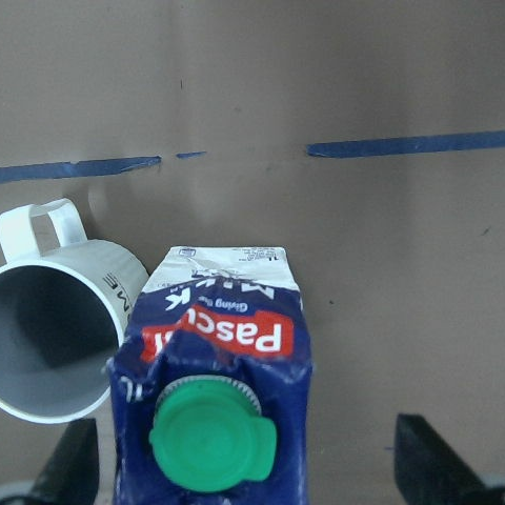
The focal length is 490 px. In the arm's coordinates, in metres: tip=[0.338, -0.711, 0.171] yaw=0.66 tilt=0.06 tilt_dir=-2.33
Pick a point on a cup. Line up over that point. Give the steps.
Cup: pixel (44, 320)
Spot straight below the gripper: (243, 430)
Offset right in the image ≈ -0.124 m
Offset up in the image ≈ 0.002 m
Image right, in the arm's axes = (cos(yaw), sin(yaw)) = (cos(0.66), sin(0.66)) = (0.790, 0.613)
Image up, in the arm's axes = (-sin(yaw), cos(yaw)) = (-0.613, 0.790)
Move = offset right · image right + offset up · image up = -0.124 · (0.790, 0.613) + 0.002 · (-0.613, 0.790) = (-0.099, -0.074) m
Target = tip + move = (0.338, -0.711) + (-0.099, -0.074) = (0.239, -0.785) m
Length of the move = √((-0.099)² + (-0.074)²) = 0.124 m
Lined up already (within 0.02 m)? 0.124 ≥ 0.02, so no
